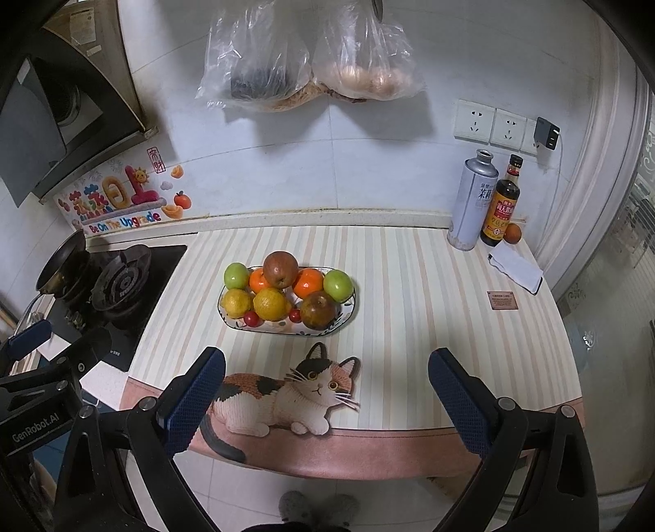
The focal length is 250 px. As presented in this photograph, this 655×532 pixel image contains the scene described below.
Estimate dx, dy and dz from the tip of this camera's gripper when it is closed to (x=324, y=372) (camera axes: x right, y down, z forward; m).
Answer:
(-0.004, 0.124, 0.285)

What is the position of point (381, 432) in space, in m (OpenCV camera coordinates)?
(0.087, 0.240, 0.336)

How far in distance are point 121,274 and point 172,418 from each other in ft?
2.605

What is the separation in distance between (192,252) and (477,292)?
2.435ft

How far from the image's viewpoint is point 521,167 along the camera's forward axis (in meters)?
0.438

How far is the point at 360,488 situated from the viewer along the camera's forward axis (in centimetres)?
81.2

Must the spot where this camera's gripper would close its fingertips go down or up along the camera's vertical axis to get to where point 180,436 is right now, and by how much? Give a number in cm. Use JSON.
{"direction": "down", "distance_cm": 1.9}

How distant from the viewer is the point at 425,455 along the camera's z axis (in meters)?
0.299

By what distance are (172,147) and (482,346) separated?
2.742 feet

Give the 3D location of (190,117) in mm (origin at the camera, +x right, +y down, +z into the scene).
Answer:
(-313, -373, 435)

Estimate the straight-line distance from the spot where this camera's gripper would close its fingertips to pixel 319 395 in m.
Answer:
0.301

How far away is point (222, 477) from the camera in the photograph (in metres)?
0.858

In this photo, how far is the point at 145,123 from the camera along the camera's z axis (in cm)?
41.8

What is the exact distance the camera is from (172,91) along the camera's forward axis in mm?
373

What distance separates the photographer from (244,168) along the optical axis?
1.815 ft

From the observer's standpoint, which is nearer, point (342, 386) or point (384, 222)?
point (342, 386)

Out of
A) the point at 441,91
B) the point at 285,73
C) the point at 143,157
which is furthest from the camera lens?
the point at 143,157

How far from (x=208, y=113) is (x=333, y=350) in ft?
1.863

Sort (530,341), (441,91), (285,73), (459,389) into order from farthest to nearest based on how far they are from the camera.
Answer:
(530,341)
(441,91)
(285,73)
(459,389)

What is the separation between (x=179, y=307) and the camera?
53.0 cm

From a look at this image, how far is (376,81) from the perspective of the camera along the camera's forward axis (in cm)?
29.4

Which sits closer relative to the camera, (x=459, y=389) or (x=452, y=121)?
(x=459, y=389)

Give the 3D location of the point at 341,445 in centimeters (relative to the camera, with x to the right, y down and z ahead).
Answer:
(2.4, 25.8, 32.8)

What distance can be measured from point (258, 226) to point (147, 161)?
15.51 inches

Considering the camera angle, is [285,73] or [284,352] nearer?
[285,73]

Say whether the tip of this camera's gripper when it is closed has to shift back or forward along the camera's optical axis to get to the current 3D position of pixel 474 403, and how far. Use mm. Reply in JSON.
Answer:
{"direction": "back", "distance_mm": 60}

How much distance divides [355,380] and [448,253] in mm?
375
